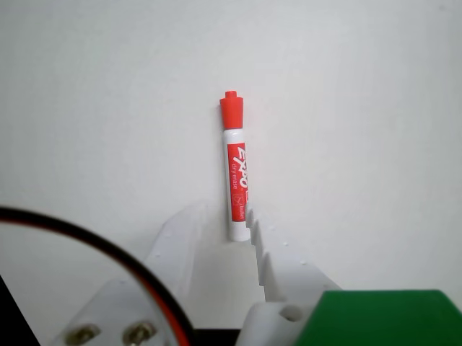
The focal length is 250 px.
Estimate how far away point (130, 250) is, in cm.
22.5
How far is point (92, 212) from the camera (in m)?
0.221
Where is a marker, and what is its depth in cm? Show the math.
Location: (232, 104)
Endpoints: (231, 91), (239, 241)
Apparent size = √((239 − 231)² + (241 − 91)²) = 150 px
True size ≈ 11.4 cm
Depth = focal length × true size ÷ apparent size = 250 × 11.4 ÷ 150 = 19.0 cm
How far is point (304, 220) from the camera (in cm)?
21.1
